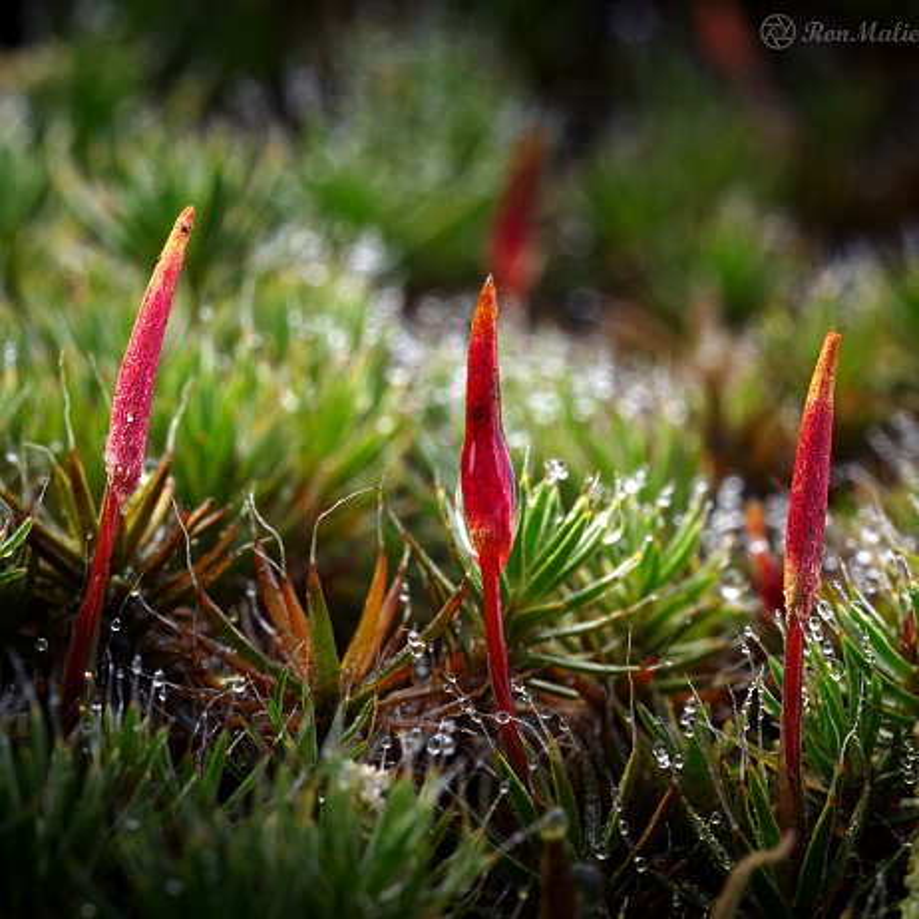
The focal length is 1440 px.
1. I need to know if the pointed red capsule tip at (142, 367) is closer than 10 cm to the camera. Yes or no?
Yes.
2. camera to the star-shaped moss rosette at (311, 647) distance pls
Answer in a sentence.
The star-shaped moss rosette at (311, 647) is at a depth of 4.9 cm.
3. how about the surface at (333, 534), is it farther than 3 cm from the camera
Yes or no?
Yes.
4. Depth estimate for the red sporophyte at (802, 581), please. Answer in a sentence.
The camera's distance to the red sporophyte at (802, 581) comes out to 4.6 cm.
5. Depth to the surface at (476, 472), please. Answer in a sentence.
The photo places the surface at (476, 472) at a depth of 4.6 cm.
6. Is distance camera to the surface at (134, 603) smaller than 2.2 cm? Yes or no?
No.
